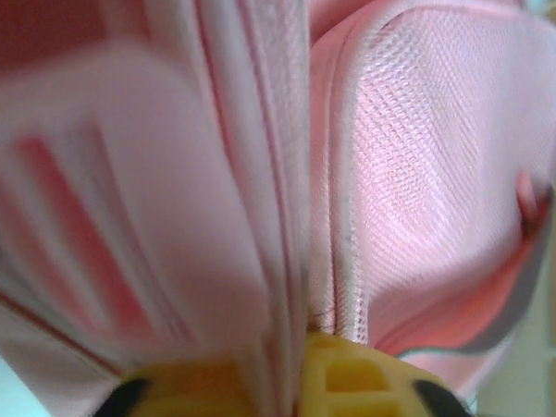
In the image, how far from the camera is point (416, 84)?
10.8cm

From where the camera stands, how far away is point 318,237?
0.280 feet

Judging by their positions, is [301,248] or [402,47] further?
[402,47]

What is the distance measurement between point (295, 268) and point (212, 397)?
2.9 cm

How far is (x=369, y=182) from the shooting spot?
0.325ft

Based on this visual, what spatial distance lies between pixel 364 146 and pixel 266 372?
59 millimetres

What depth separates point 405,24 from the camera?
10.2 cm

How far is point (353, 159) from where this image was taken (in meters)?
0.092

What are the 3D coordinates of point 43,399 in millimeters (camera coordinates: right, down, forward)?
(-63, 52, 97)

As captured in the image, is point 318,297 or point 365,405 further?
point 318,297

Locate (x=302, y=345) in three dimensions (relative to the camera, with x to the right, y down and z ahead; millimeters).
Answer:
(5, 29, 77)

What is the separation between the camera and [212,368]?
0.229ft

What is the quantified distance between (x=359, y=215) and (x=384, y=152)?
0.020m

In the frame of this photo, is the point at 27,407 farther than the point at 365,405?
Yes

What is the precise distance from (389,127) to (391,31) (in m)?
0.025

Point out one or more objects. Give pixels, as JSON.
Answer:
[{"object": "bag", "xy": [256, 169]}]

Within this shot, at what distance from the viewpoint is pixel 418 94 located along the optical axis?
0.109 m

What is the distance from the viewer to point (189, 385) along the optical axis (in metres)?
0.063
